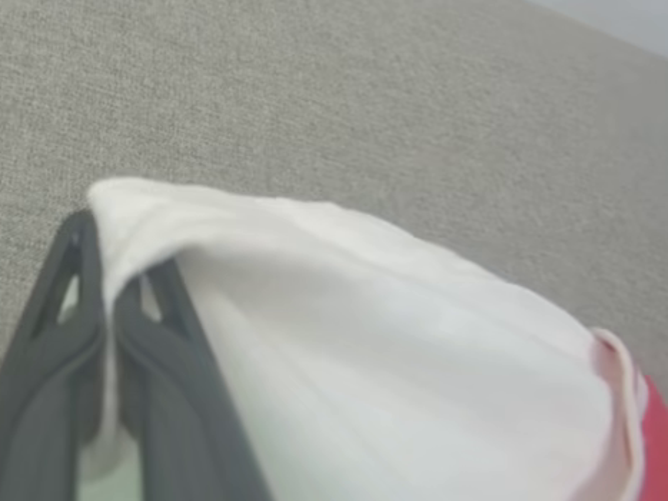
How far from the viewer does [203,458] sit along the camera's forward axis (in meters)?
0.07

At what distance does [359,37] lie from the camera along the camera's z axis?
0.30 meters

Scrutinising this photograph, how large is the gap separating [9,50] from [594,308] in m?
0.21

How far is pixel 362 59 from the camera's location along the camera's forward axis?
0.29 meters

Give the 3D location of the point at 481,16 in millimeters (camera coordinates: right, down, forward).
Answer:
(73, -119, 375)

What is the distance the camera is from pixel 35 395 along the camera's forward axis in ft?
0.22

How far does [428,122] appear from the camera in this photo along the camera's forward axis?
0.940 ft

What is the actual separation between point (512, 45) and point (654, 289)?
5.46 inches

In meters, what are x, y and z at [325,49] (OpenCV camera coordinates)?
(-0.003, -0.081, 0.284)

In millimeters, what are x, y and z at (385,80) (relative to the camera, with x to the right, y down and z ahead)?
(20, -68, 291)

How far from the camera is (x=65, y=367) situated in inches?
2.83

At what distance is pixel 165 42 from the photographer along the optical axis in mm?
236

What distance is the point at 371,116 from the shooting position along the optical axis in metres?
0.27

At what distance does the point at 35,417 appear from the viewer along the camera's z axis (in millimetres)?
66
